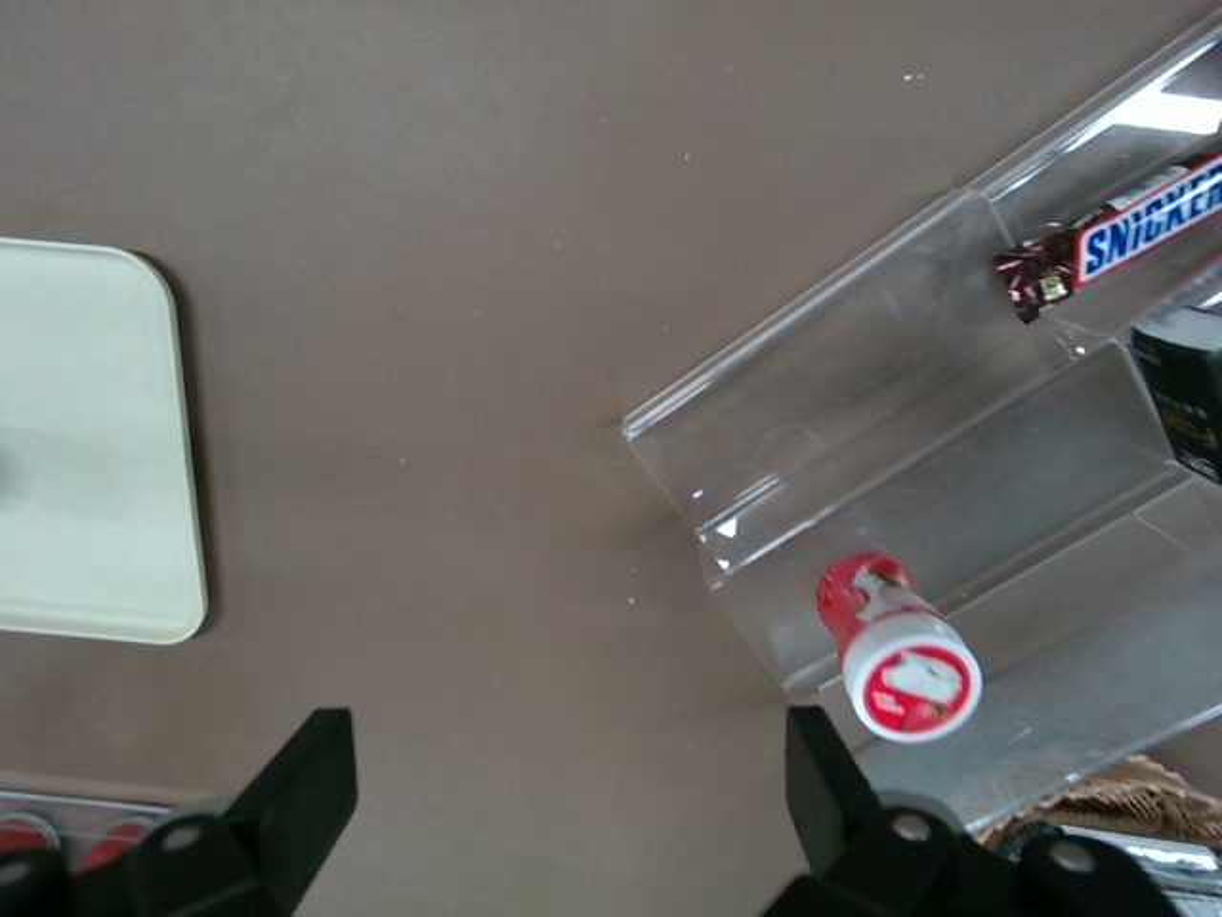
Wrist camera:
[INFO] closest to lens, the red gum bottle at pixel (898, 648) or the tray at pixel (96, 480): The red gum bottle.
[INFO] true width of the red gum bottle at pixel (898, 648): 5.3 cm.
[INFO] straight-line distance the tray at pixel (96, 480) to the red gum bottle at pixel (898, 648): 49.6 cm.
